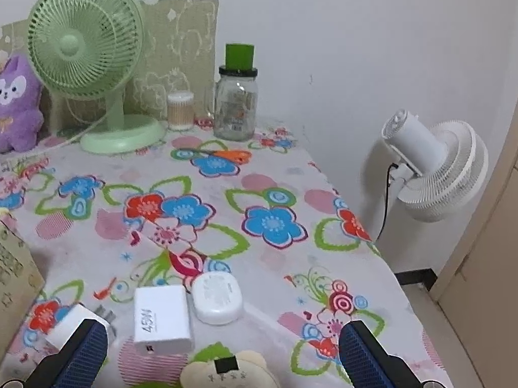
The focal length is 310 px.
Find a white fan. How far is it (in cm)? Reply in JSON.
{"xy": [435, 163], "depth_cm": 59.0}
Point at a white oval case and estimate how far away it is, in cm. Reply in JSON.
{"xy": [218, 298], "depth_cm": 26.6}
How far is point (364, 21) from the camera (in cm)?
54.2
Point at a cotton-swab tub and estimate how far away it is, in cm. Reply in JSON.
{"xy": [180, 110], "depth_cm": 58.8}
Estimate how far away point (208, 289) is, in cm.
27.2
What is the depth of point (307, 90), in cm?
65.9
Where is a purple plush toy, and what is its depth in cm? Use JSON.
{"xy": [15, 102], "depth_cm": 48.9}
